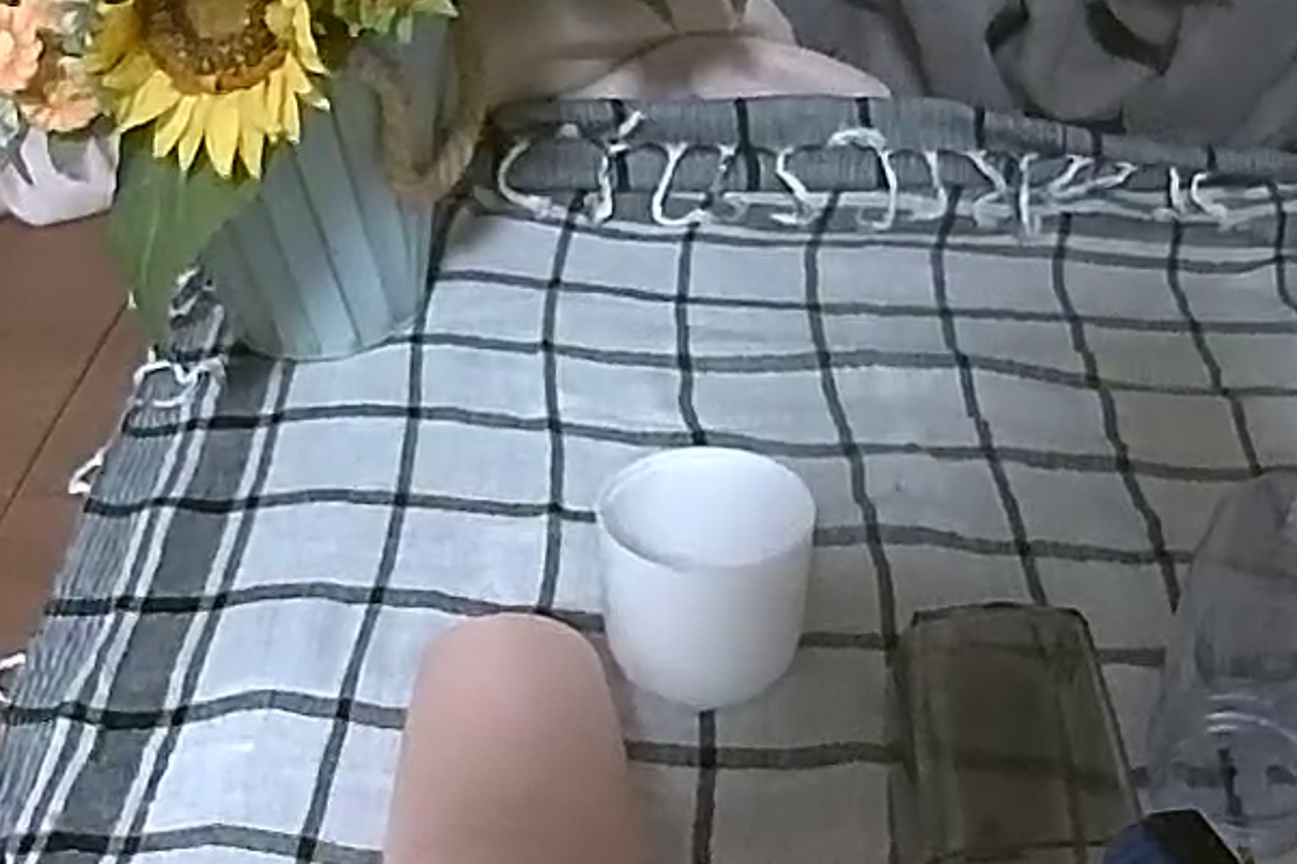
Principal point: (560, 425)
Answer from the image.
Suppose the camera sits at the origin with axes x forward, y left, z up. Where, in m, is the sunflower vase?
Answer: (0.546, 0.093, 0.079)
